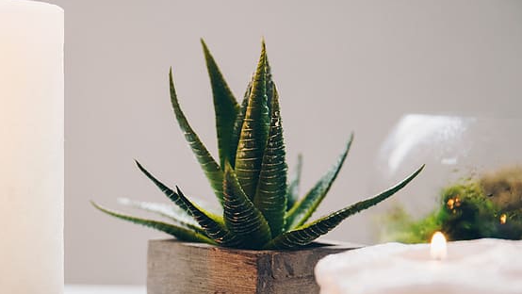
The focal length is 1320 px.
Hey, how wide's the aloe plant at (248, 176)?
About 102 mm.
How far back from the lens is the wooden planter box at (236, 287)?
Depth: 515 mm.
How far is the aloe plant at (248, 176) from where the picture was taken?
Close to 529 mm.
